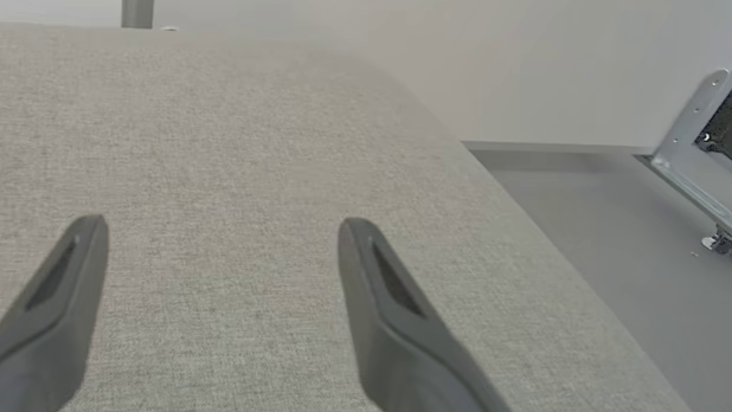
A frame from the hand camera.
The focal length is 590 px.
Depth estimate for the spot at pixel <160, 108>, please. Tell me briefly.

The spot at pixel <160, 108> appears at a camera distance of 33.0 cm.

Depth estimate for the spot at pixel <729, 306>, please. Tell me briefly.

The spot at pixel <729, 306> appears at a camera distance of 103.0 cm.

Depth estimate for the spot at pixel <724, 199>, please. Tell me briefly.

The spot at pixel <724, 199> appears at a camera distance of 117.5 cm.

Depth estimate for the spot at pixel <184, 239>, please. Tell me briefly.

The spot at pixel <184, 239> appears at a camera distance of 25.6 cm.

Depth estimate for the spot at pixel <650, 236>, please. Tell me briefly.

The spot at pixel <650, 236> appears at a camera distance of 112.8 cm.

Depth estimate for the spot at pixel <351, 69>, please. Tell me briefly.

The spot at pixel <351, 69> appears at a camera distance of 47.2 cm.

